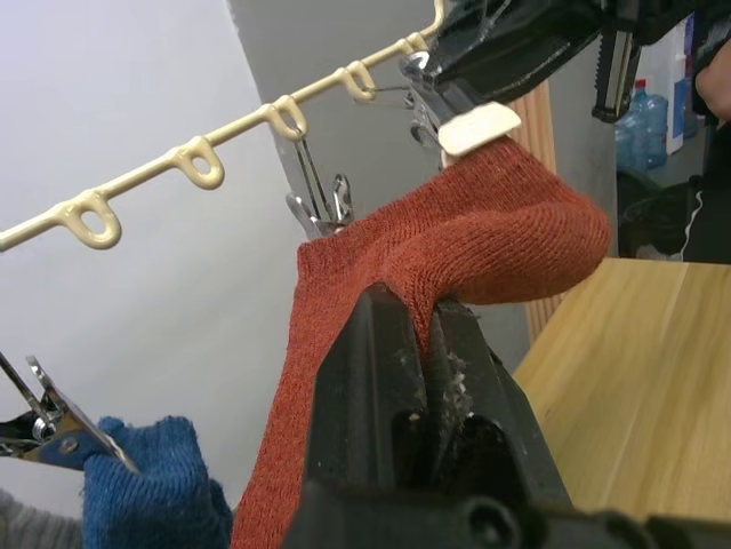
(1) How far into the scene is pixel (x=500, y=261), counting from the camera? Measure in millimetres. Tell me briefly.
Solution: Pixel (x=500, y=261) lies at roughly 88 mm from the camera.
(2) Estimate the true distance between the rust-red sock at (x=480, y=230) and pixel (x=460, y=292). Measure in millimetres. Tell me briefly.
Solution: The distance separating the rust-red sock at (x=480, y=230) and pixel (x=460, y=292) is roughly 13 mm.
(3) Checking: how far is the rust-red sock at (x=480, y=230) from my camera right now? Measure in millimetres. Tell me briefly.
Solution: From the lens, the rust-red sock at (x=480, y=230) is about 91 mm away.
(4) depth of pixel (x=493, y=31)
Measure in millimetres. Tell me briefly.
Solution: The distance from the camera to pixel (x=493, y=31) is 137 mm.
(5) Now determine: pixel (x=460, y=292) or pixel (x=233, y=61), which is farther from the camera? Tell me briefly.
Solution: Between pixel (x=460, y=292) and pixel (x=233, y=61), the object deeper in the scene is pixel (x=233, y=61).
